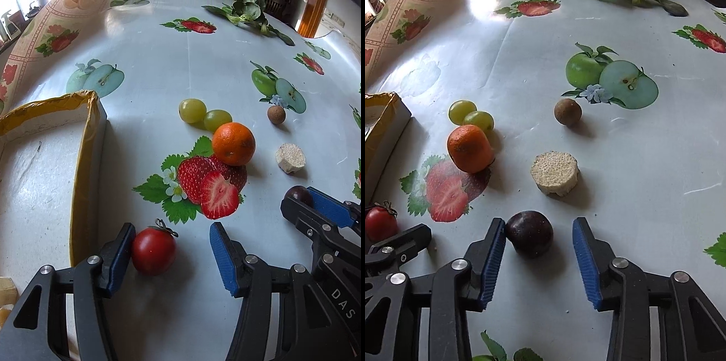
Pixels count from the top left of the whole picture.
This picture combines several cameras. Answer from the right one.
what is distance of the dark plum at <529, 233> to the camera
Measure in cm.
11.2 cm
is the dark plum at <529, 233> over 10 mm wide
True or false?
True
